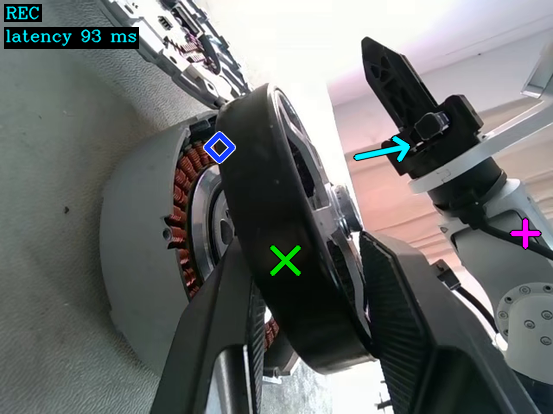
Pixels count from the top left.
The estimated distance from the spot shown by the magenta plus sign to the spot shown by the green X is 210 millimetres.
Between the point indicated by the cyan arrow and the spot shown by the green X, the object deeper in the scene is the point indicated by the cyan arrow.
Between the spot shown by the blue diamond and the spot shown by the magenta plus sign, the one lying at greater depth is the spot shown by the magenta plus sign.
